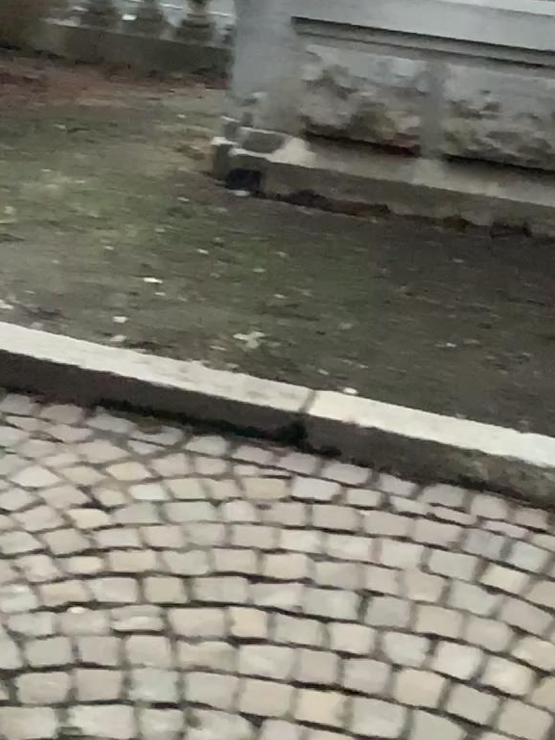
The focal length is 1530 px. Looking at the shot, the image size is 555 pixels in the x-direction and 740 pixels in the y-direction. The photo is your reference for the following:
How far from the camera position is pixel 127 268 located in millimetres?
4275

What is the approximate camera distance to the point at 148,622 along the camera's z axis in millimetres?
2794

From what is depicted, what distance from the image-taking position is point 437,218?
492 cm

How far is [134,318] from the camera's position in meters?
3.96

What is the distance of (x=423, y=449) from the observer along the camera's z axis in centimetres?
345

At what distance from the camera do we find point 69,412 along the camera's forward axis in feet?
11.7

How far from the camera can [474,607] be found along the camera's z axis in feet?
9.67

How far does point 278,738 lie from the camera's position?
8.28ft

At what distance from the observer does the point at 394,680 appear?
2.70 metres
